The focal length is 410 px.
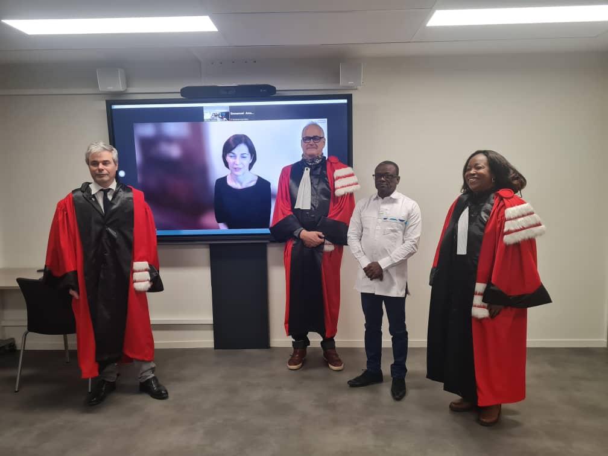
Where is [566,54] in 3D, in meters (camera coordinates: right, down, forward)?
(2.24, -1.48, 3.49)

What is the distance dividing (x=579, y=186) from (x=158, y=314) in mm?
3953

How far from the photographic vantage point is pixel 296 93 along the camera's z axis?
3.59 metres

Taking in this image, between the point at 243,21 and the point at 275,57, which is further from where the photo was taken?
the point at 275,57

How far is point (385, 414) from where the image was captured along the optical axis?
8.59 ft

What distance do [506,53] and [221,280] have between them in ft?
10.4

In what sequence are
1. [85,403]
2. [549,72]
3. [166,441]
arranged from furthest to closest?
1. [549,72]
2. [85,403]
3. [166,441]

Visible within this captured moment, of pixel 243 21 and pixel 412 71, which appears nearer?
pixel 243 21

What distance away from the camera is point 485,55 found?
3.53 metres

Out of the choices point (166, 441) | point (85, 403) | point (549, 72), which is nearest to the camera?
point (166, 441)

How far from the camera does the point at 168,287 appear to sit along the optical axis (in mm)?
3799

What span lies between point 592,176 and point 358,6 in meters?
2.61

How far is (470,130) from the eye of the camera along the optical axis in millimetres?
3590

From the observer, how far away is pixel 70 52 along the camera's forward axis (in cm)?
336

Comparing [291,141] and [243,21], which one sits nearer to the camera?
[243,21]

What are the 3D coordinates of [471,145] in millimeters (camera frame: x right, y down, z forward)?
(1470, -728, 3602)

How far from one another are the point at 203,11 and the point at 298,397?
2.61m

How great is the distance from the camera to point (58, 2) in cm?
236

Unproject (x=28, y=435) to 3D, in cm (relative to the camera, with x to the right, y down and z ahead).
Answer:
(-167, 125, 247)

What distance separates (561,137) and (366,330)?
2.43m

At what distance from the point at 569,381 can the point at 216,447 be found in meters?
2.60

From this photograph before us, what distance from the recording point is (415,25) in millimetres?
2787

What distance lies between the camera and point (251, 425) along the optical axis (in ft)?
8.34
